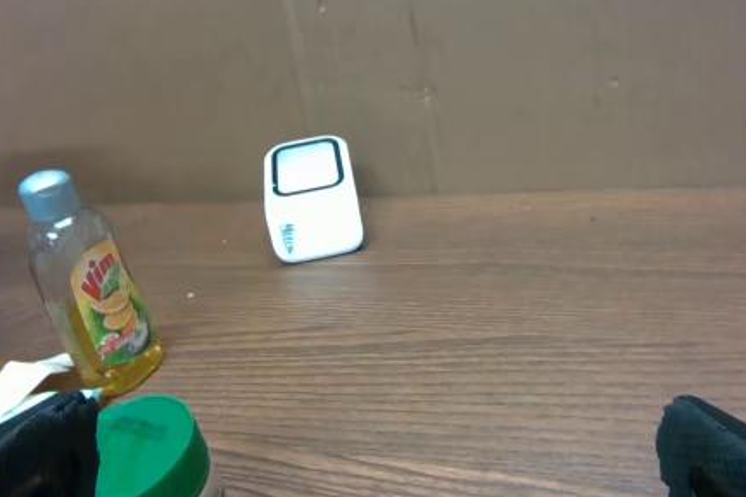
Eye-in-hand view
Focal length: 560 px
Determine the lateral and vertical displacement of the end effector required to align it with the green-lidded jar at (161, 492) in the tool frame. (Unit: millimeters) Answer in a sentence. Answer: You'd move 94 millimetres left and 125 millimetres down.
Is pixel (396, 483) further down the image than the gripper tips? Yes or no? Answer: Yes.
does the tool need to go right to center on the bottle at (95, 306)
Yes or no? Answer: no
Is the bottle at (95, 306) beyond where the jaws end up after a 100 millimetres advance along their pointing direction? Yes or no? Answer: yes
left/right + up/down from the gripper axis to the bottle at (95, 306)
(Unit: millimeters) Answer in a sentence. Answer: You'd move 206 millimetres left and 144 millimetres down.
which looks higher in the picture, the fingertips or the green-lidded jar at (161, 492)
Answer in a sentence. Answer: In the picture, the fingertips appear higher than the green-lidded jar at (161, 492).
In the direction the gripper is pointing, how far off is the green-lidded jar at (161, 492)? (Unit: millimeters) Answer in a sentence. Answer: The green-lidded jar at (161, 492) is 86 millimetres ahead.
